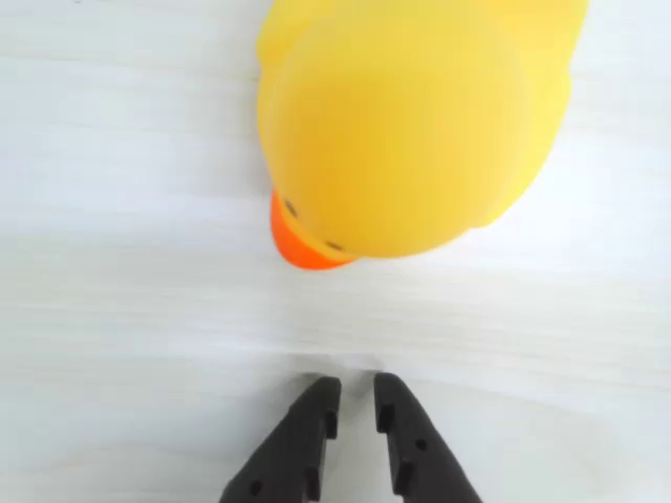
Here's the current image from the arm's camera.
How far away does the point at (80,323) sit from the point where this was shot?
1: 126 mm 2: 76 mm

1

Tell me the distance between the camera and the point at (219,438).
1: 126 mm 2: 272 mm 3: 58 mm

1

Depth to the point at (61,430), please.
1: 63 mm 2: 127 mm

2

